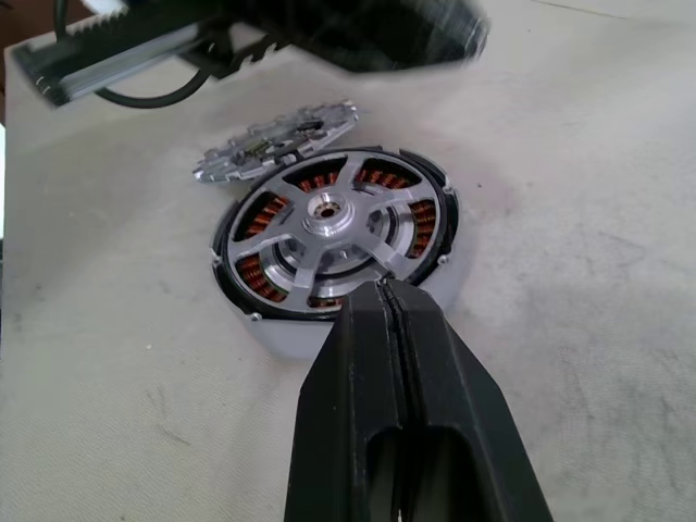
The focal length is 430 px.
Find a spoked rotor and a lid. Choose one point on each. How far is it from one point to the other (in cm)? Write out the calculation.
Spoked rotor: pixel (325, 212), depth ~ 15.9 cm
Lid: pixel (277, 138), depth ~ 19.3 cm
Gap in the image plane ~ 4.4 cm
Depth gap = 19.3 - 15.9 = 3.4 cm
Straight-line distance = sqrt(gap in the image plane**2 + depth gap**2) = sqrt(4.4**2 + 3.4**2) = 5.6 cm
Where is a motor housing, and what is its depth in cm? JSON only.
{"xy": [332, 247], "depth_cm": 14.1}
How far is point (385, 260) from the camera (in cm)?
13.7
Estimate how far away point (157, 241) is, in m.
0.20
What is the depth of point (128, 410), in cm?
15.0
